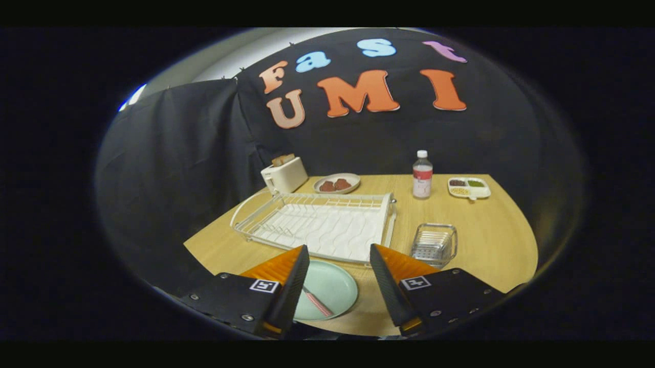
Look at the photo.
<question>What distance separates the cream toaster at (284, 174) from the camera in centimetres? Digits only.</question>
<answer>69.4</answer>
<question>Compute the depth of the pale green plate at (330, 287) in camera coordinates. (in centimetres) Digits only.</question>
<answer>27.3</answer>
<question>Estimate how far from the lens the red-and-white striped spoon at (317, 303) is. (in centimetres) Digits only.</question>
<answer>23.5</answer>
<question>is the red label at (422, 175) further away than 20 cm from cam</question>
<answer>yep</answer>
<question>Depth-wise, the spot at (345, 150) or the white divided tray at (468, 187): which comes first?</question>
<answer>white divided tray at (468, 187)</answer>
